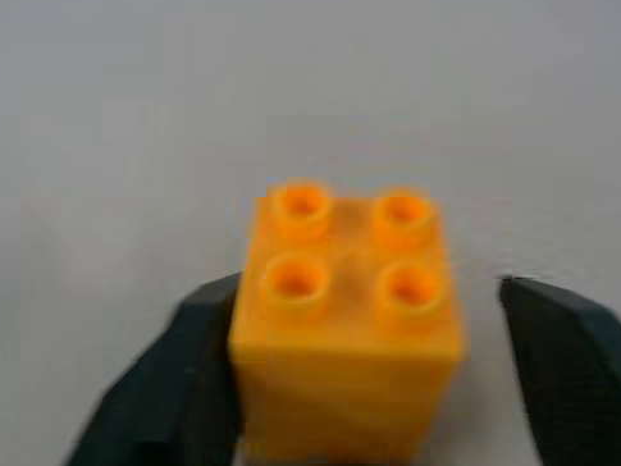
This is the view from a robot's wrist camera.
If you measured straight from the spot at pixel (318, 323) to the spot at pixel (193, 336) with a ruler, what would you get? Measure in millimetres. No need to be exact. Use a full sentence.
From the spot at pixel (318, 323) to the spot at pixel (193, 336) it is 18 mm.
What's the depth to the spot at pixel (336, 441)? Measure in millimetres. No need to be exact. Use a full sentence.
Looking through the camera, the spot at pixel (336, 441) is about 83 mm away.
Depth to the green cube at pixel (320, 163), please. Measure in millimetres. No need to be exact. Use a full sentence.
No green cube in view, so I can't say.
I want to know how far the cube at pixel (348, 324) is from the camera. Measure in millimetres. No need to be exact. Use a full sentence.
In camera coordinates, the cube at pixel (348, 324) has a depth of 71 mm.
